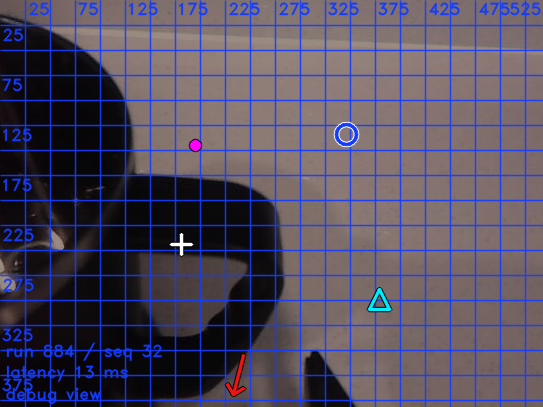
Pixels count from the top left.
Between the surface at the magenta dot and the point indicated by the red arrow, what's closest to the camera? the point indicated by the red arrow
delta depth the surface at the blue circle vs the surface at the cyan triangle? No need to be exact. 69 mm
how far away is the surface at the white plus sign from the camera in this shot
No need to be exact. 91 mm
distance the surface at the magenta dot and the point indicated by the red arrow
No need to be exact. 127 mm
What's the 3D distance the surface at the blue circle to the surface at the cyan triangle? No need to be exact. 105 mm
